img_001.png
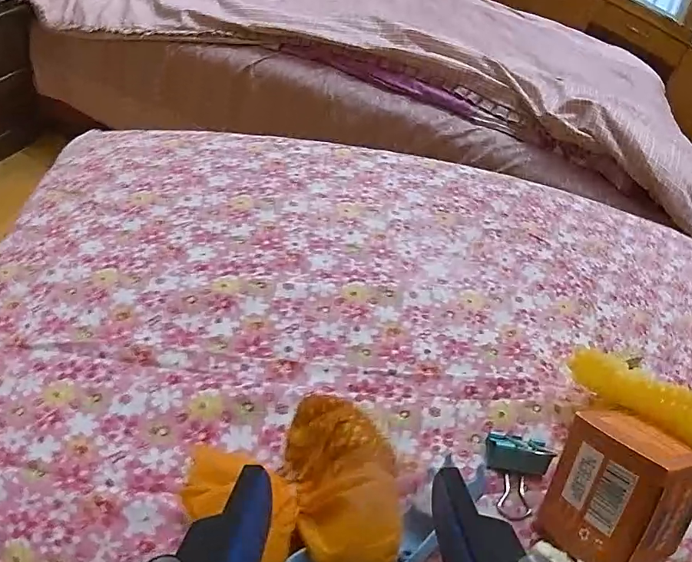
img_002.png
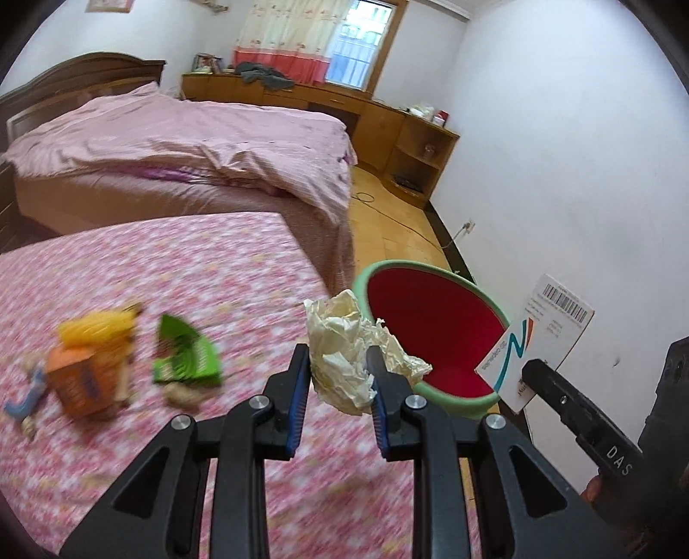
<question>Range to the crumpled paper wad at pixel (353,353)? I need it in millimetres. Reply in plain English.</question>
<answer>Looks like 99 mm.</answer>
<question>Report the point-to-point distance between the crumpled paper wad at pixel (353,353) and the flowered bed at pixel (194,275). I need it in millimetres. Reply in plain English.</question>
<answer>Close to 250 mm.</answer>
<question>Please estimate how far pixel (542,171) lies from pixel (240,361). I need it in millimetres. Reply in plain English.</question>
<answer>Approximately 1468 mm.</answer>
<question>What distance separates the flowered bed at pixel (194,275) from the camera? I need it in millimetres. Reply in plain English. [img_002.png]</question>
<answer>Close to 274 mm.</answer>
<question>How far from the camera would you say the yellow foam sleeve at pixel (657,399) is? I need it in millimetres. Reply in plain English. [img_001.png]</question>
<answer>Close to 139 mm.</answer>
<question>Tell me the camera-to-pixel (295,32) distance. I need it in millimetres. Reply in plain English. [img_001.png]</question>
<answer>Roughly 825 mm from the viewpoint.</answer>
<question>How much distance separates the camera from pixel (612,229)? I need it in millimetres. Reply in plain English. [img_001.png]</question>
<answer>I'd say 332 mm.</answer>
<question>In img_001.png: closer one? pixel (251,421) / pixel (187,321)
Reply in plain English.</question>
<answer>The nearer one is pixel (251,421).</answer>
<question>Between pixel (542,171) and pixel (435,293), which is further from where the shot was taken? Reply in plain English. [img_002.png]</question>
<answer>Pixel (542,171) is more distant.</answer>
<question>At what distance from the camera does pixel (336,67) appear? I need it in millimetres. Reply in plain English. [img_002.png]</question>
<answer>The depth is 2515 mm.</answer>
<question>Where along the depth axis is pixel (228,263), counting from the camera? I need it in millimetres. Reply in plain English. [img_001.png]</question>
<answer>About 227 mm.</answer>
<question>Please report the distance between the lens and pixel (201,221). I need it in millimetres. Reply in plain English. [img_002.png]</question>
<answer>Maybe 353 mm.</answer>
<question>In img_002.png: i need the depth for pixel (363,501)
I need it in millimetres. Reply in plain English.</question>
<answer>About 153 mm from the camera.</answer>
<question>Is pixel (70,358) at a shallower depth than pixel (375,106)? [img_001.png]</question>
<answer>yes</answer>
